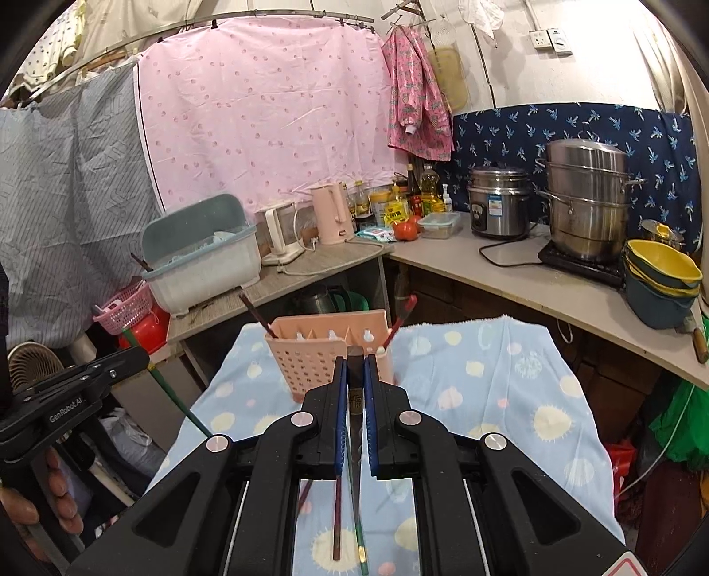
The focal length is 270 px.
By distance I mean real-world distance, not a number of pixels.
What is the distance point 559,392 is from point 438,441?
0.42 meters

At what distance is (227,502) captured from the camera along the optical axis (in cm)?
4.8

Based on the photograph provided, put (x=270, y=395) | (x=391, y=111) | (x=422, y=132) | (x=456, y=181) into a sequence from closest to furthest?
(x=270, y=395) < (x=391, y=111) < (x=422, y=132) < (x=456, y=181)

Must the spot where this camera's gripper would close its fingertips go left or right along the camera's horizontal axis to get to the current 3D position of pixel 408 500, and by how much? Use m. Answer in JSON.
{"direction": "right", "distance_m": 0.064}

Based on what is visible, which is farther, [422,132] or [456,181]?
[456,181]

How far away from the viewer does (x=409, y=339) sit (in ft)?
1.80

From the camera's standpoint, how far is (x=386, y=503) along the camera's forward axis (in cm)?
27.4

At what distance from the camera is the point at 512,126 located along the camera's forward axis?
84.3 centimetres

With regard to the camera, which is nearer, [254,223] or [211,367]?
[211,367]

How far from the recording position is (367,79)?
1.07 m

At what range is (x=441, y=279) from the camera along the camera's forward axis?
969 millimetres

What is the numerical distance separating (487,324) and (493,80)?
1183 mm

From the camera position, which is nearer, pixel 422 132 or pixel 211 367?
pixel 211 367

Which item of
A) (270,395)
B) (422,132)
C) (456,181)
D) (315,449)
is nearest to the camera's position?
(315,449)

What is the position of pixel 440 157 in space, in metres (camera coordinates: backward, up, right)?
(-1.201, 0.699, 0.418)

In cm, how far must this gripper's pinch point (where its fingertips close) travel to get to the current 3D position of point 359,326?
30.2

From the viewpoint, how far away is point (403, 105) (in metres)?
1.02

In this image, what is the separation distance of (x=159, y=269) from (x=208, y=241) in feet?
0.94

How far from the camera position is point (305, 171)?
1085 millimetres

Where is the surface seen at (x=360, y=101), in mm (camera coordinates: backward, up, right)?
(-1110, 972, 18)

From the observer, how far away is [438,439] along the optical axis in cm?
6.4

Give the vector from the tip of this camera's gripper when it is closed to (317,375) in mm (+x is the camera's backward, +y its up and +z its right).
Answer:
(-290, -85, -64)

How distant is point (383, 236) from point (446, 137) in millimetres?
631

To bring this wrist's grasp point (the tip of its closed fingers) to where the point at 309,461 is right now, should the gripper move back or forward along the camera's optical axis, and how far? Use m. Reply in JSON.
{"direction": "back", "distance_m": 0.067}

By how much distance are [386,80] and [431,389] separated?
4.744 ft

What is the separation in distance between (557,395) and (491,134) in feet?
3.63

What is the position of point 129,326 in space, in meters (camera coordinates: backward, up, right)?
(-0.717, -0.099, -0.800)
